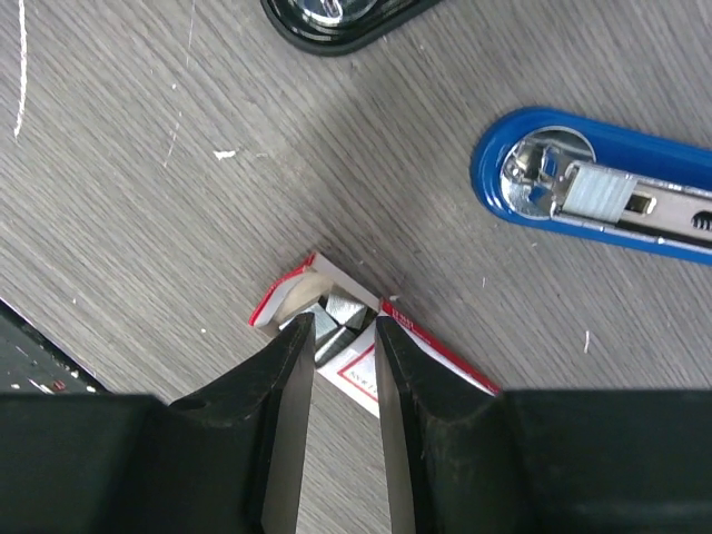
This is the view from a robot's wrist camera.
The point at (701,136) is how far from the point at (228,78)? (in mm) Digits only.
149
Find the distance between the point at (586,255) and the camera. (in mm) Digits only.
154
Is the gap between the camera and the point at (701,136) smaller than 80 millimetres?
No
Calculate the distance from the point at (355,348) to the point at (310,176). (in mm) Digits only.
64
